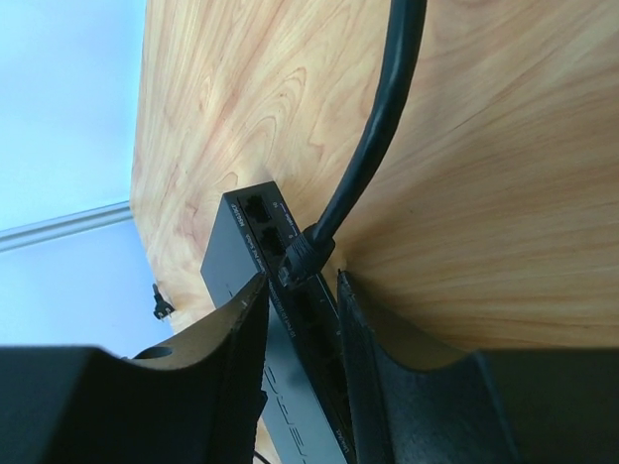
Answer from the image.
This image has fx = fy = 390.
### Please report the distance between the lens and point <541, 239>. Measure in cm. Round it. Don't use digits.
eight centimetres

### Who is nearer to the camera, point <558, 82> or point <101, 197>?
point <558, 82>

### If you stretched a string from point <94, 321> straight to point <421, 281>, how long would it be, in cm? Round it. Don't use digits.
seventy-four centimetres

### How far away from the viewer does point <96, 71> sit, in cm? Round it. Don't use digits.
thirty-four centimetres

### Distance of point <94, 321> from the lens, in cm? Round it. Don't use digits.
seventy centimetres

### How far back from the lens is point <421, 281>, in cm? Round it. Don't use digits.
eleven centimetres

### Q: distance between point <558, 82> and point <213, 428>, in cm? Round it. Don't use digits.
nine centimetres

